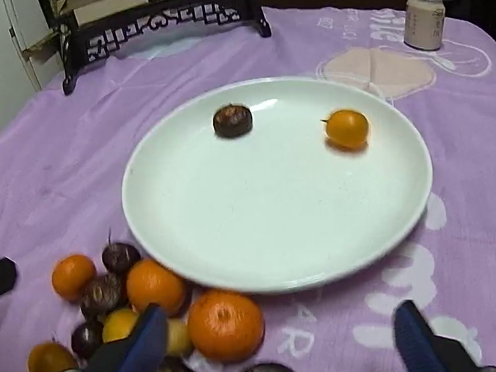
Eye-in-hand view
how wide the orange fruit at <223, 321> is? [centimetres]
4.4 cm
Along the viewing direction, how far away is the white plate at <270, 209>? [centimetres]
27.6 cm
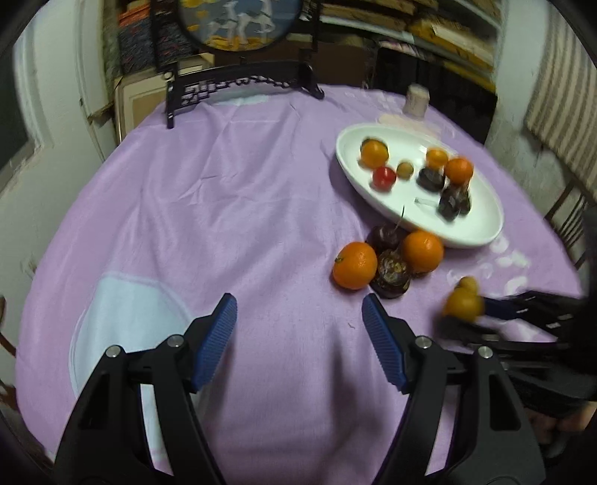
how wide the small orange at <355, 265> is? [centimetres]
3.3 cm
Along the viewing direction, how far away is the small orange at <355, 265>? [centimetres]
16.3 cm
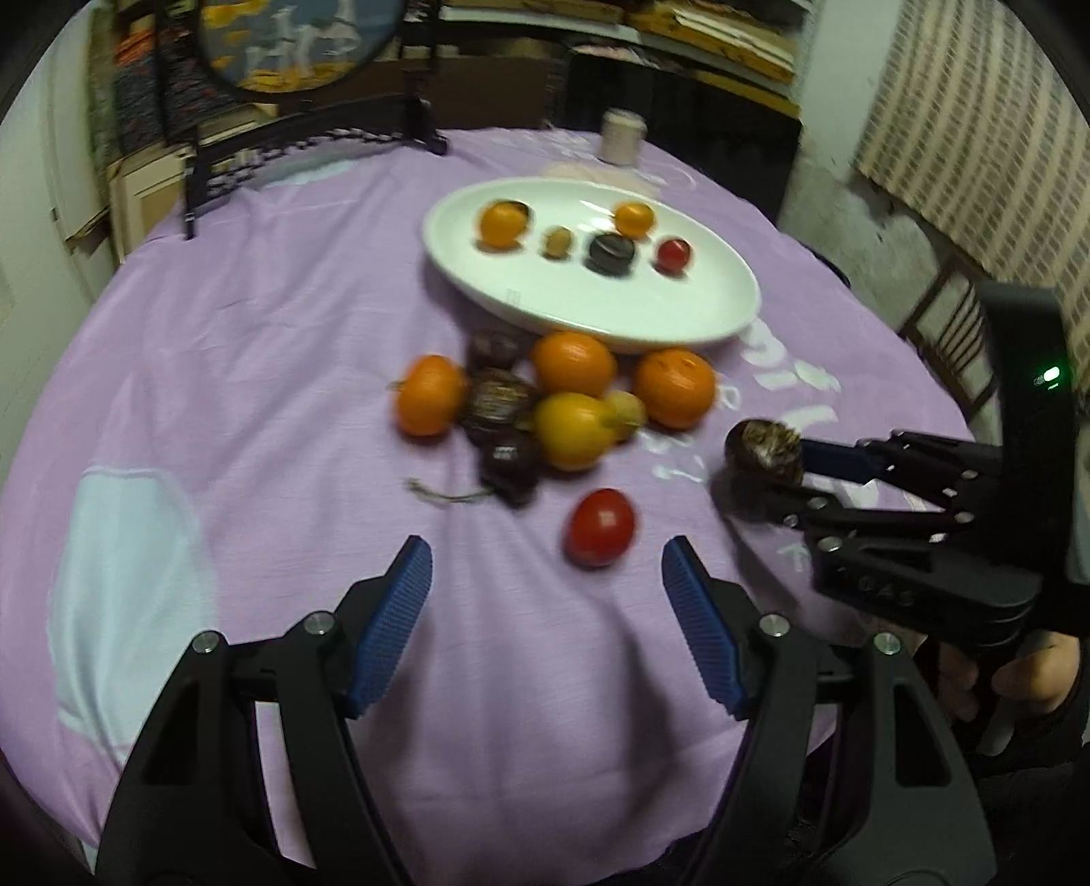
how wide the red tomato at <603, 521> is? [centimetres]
2.6 cm
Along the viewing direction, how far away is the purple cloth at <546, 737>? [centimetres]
11.6 cm
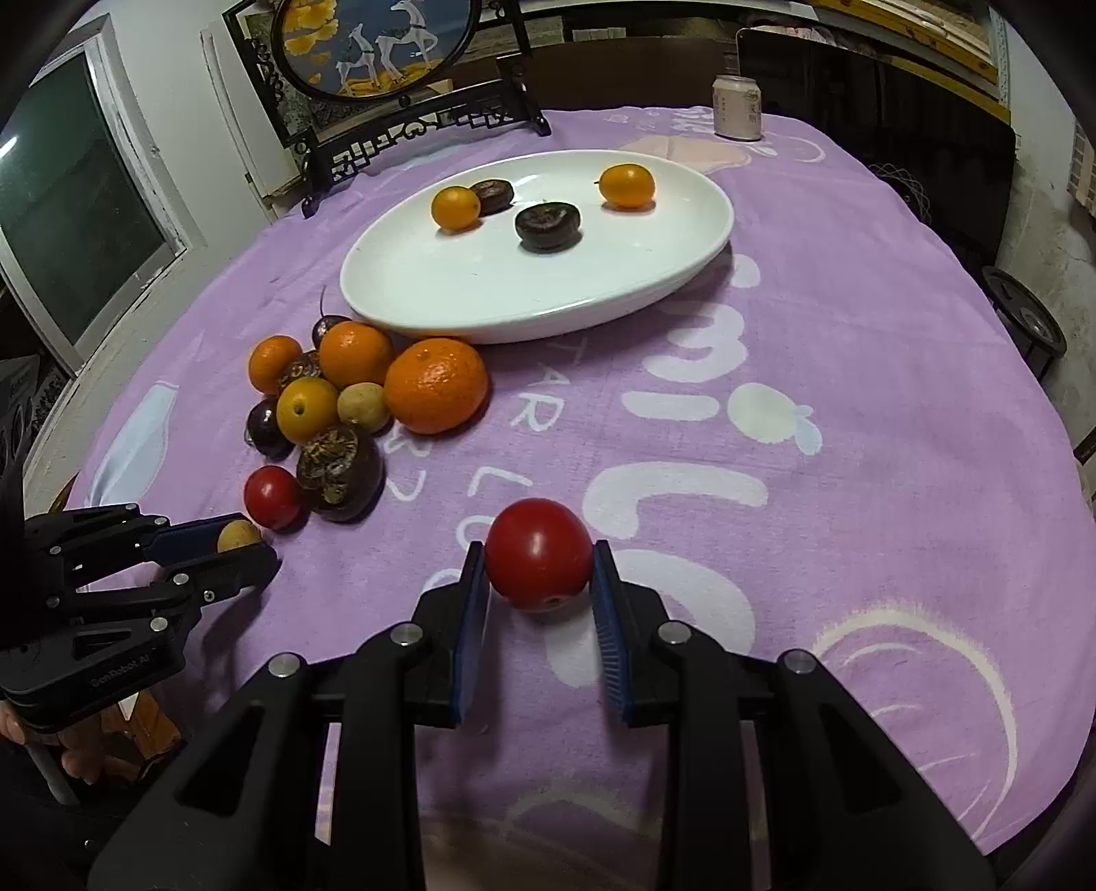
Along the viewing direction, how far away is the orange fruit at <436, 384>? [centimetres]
16.3 cm
